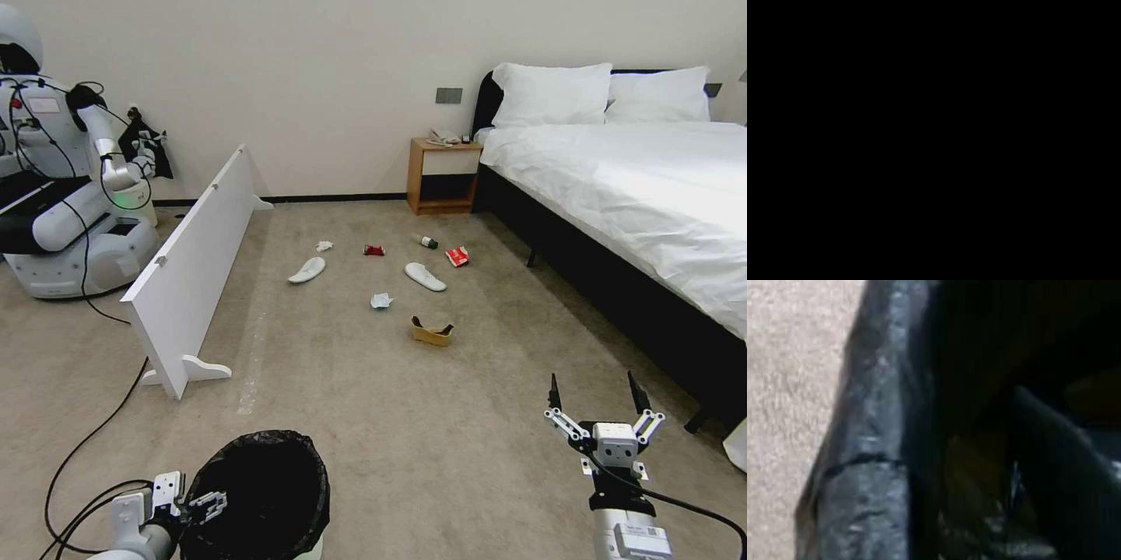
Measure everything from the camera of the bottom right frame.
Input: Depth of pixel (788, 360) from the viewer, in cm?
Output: 38.9cm
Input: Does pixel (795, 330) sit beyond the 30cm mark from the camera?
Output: yes
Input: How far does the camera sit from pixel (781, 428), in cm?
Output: 37.4cm
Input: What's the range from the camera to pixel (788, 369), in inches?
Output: 15.3in
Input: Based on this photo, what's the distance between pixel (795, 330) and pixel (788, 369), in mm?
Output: 29mm
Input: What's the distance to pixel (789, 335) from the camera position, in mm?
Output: 395mm
